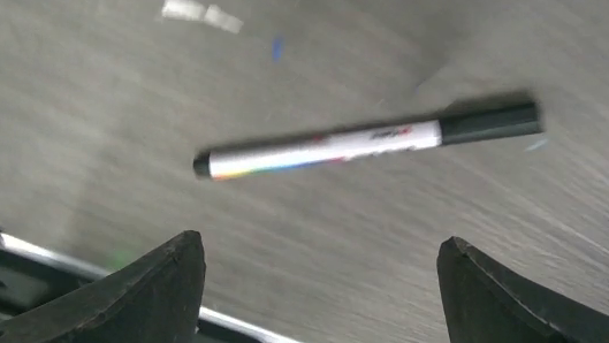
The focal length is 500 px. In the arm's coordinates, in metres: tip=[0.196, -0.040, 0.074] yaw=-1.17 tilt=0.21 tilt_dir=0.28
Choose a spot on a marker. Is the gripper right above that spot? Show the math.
Marker: pixel (507, 122)
Going straight down, the gripper lands at: (317, 122)
Gap right in the picture ≈ 0.075 m
Gap up in the picture ≈ 0.004 m
Picture right, in the arm's axes = (cos(yaw), sin(yaw)) = (cos(-1.17), sin(-1.17)) = (0.390, -0.921)
Picture up, in the arm's axes = (-sin(yaw), cos(yaw)) = (0.921, 0.390)
Move = gap right × picture right + gap up × picture up = 0.075 × (0.390, -0.921) + 0.004 × (0.921, 0.390) = (0.033, -0.068) m
New position = tip + move = (0.196, -0.040) + (0.033, -0.068) = (0.229, -0.108) m
Length of the move = √(0.033² + (-0.068)²) = 0.076 m
Lined up (within 0.02 m)? 0.076 ≥ 0.02, so no
